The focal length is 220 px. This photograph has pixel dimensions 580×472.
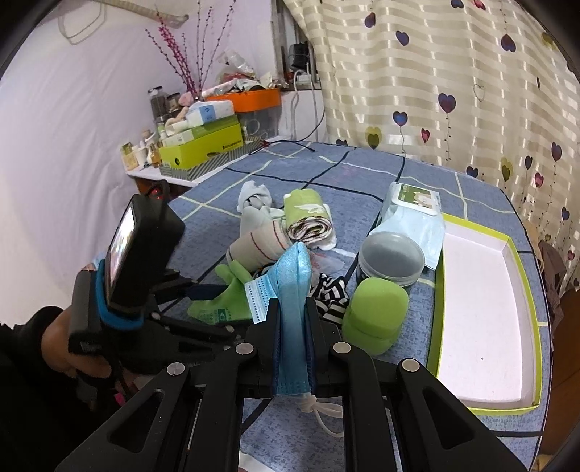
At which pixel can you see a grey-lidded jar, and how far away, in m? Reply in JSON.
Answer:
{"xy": [392, 258], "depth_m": 0.206}

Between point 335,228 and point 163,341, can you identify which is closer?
point 163,341

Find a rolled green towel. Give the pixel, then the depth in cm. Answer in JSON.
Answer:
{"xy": [308, 214], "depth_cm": 27.5}

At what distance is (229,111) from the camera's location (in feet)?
2.09

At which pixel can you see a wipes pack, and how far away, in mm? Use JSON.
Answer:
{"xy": [413, 203], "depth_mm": 247}

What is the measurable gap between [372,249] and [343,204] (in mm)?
185

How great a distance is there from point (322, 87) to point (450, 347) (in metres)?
0.74

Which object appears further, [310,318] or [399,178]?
[399,178]

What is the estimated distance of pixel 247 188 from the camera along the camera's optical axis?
375 mm

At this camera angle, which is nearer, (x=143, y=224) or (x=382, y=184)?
(x=143, y=224)

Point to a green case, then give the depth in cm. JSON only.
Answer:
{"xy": [377, 312], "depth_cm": 16.1}

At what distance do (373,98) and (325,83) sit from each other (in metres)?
0.16

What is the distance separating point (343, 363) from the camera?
0.07m

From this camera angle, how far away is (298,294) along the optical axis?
0.12 meters

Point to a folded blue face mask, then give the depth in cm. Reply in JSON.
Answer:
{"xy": [294, 283], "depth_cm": 11.8}

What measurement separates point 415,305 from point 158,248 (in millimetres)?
252

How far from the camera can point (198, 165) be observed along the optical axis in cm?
57.4

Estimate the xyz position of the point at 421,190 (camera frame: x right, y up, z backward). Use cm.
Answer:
(20.0, 8.6, -29.0)

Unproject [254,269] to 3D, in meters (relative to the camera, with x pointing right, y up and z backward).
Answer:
(-0.042, -0.027, -0.263)

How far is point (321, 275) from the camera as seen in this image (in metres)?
0.25

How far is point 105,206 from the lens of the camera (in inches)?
33.66

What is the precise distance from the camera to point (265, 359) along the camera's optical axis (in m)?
0.07
